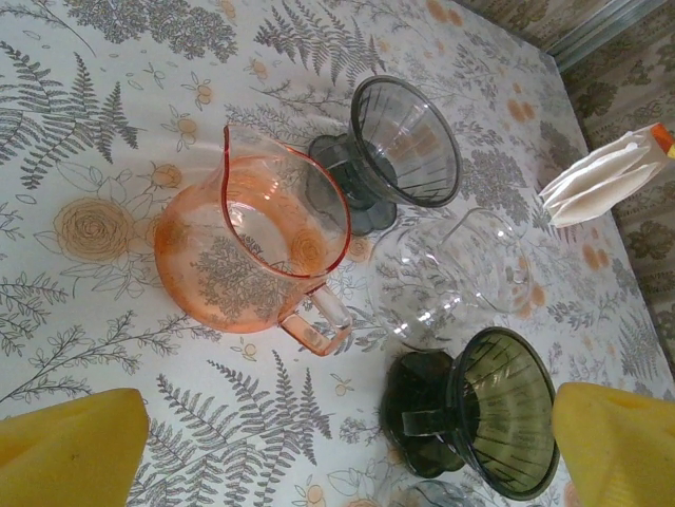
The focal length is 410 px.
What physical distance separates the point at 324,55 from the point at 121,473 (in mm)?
395

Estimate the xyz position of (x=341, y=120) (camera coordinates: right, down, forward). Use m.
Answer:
(0.000, -0.124, 0.382)

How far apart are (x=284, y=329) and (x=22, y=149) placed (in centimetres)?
18.0

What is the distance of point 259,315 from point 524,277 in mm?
331

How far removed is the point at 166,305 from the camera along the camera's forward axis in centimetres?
24.4

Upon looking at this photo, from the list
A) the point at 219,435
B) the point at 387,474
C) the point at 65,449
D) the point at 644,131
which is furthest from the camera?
the point at 644,131

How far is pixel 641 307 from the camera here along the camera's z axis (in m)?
0.634

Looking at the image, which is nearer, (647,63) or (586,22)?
(647,63)

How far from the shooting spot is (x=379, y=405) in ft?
1.010

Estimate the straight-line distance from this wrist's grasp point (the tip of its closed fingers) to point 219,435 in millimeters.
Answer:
177

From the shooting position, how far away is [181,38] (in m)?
0.311

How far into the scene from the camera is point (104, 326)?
0.223 meters

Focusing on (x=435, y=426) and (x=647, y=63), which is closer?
(x=435, y=426)

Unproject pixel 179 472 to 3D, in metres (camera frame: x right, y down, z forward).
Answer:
(-0.088, 0.119, 0.221)

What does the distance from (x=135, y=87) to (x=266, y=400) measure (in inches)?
8.94

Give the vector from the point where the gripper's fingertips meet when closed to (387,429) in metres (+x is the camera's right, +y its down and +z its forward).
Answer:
(0.033, 0.095, 0.209)

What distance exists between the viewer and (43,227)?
222 mm

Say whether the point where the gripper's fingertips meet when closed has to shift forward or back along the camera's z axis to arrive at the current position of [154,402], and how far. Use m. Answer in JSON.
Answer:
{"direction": "forward", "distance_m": 0.132}

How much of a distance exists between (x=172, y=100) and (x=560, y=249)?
495 millimetres

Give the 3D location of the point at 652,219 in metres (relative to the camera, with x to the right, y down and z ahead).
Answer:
(0.532, -0.060, 0.694)

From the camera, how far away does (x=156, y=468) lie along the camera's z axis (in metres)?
0.216

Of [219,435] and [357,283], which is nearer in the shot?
[219,435]

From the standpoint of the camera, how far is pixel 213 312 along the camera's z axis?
0.815ft

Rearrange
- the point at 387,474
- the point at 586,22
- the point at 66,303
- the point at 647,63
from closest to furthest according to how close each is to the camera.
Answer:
the point at 66,303
the point at 387,474
the point at 647,63
the point at 586,22

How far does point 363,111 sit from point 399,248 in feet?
0.384

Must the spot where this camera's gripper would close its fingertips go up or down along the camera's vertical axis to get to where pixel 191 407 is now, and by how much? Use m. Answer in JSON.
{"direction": "down", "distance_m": 0.054}

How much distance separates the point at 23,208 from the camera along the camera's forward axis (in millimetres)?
219
